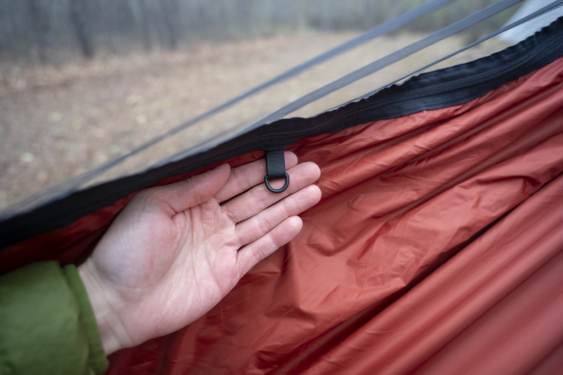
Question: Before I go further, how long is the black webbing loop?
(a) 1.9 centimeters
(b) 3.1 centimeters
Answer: b

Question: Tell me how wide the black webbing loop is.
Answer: 1.4 centimeters

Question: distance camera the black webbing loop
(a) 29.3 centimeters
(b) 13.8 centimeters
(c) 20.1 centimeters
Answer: a

